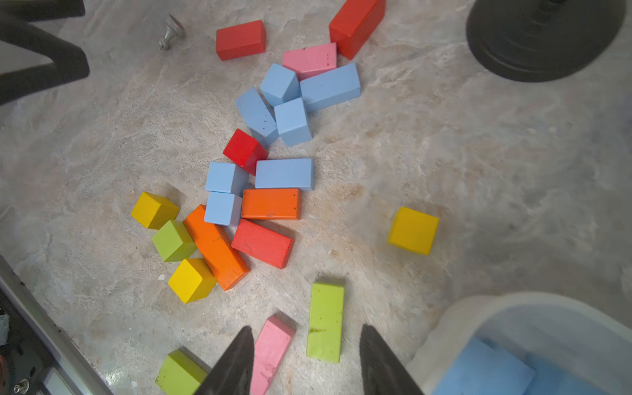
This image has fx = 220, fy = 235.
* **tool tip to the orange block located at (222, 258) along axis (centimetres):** 13
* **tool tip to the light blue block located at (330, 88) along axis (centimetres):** 20
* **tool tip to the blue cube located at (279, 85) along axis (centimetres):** 20
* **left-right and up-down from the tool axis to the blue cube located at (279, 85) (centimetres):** 3 to the left, 9 up
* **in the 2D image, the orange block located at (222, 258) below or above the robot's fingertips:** above
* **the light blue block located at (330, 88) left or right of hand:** right
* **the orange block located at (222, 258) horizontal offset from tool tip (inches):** 4 to the left
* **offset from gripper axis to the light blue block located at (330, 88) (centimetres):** 2 to the right, 9 up
